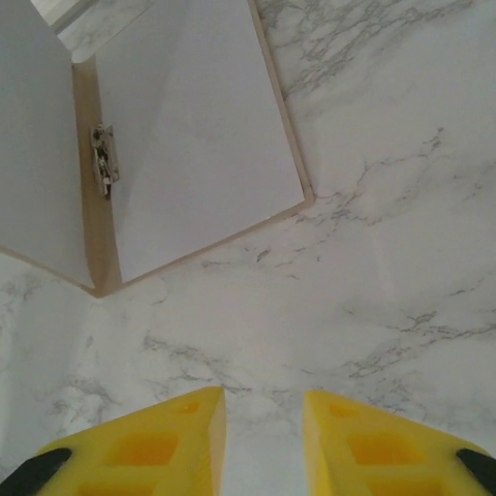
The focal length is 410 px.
**Question:** So is the metal clip left of the fingers, or right of them?
**Answer:** Looks like left.

**Question:** How far must the jaws travel forward to reach the level of the metal clip?
**Answer:** The metal clip is 377 mm ahead.

